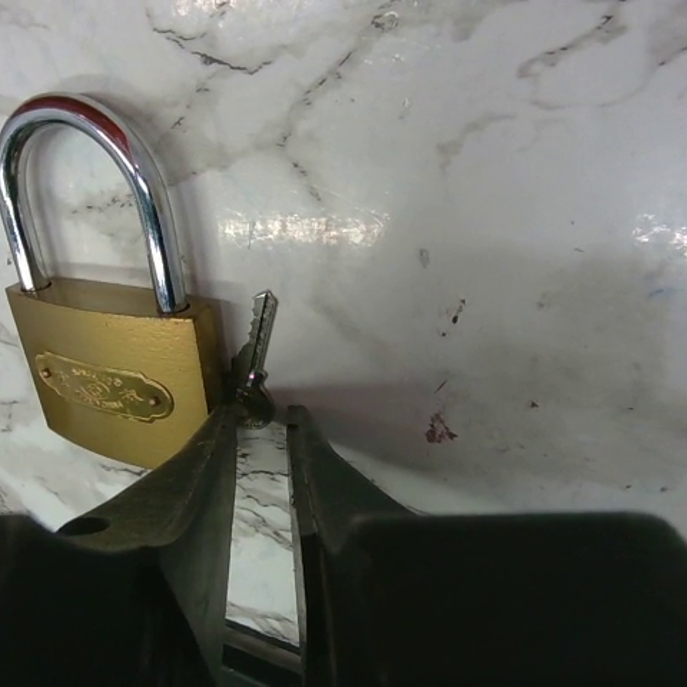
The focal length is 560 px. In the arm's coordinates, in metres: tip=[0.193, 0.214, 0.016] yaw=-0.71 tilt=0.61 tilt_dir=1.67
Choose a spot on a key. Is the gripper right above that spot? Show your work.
Key: at (248, 375)
Where the gripper would land: (271, 411)
Error right in the picture: about -0.007 m
Error up in the picture: about 0.010 m
Picture right, in the arm's axes = (cos(yaw), sin(yaw)) = (cos(-0.71), sin(-0.71)) = (0.758, -0.652)
Picture up, in the arm's axes = (-sin(yaw), cos(yaw)) = (0.652, 0.758)
Move = error right * picture right + error up * picture up = -0.007 * (0.758, -0.652) + 0.010 * (0.652, 0.758) = (0.001, 0.012) m
New position = tip + move = (0.193, 0.214) + (0.001, 0.012) = (0.194, 0.226) m
Length of the move = sqrt(0.001^2 + 0.012^2) = 0.012 m
Lined up (within 0.02 m)? 0.012 < 0.02, so yes
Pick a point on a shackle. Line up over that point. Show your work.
Shackle: at (79, 113)
Where the gripper would land: (271, 411)
Error right in the picture: about -0.042 m
Error up in the picture: about 0.075 m
Picture right, in the arm's axes = (cos(yaw), sin(yaw)) = (cos(-0.71), sin(-0.71)) = (0.758, -0.652)
Picture up, in the arm's axes = (-sin(yaw), cos(yaw)) = (0.652, 0.758)
Move = error right * picture right + error up * picture up = -0.042 * (0.758, -0.652) + 0.075 * (0.652, 0.758) = (0.017, 0.084) m
New position = tip + move = (0.193, 0.214) + (0.017, 0.084) = (0.210, 0.298) m
Length of the move = sqrt(0.017^2 + 0.084^2) = 0.086 m
Lined up to begin with (within 0.02 m)? 0.086 >= 0.02, so no
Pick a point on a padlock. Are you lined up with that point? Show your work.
Padlock: at (125, 365)
Where the gripper would land: (271, 411)
Error right in the picture: about -0.034 m
Error up in the picture: about 0.014 m
Picture right, in the arm's axes = (cos(yaw), sin(yaw)) = (cos(-0.71), sin(-0.71)) = (0.758, -0.652)
Picture up, in the arm's axes = (-sin(yaw), cos(yaw)) = (0.652, 0.758)
Move = error right * picture right + error up * picture up = -0.034 * (0.758, -0.652) + 0.014 * (0.652, 0.758) = (-0.017, 0.033) m
New position = tip + move = (0.193, 0.214) + (-0.017, 0.033) = (0.176, 0.247) m
Length of the move = sqrt((-0.017)^2 + 0.033^2) = 0.037 m
Lined up (within 0.02 m)? 0.037 >= 0.02, so no
